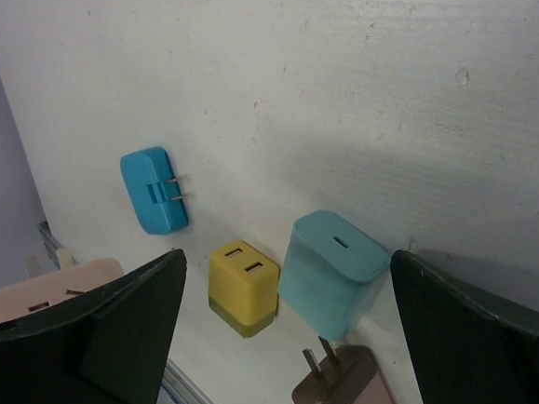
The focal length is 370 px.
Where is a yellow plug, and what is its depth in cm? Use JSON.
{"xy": [243, 275], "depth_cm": 20.5}
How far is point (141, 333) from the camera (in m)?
0.11
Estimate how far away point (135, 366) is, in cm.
10.3
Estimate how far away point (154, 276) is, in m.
0.12
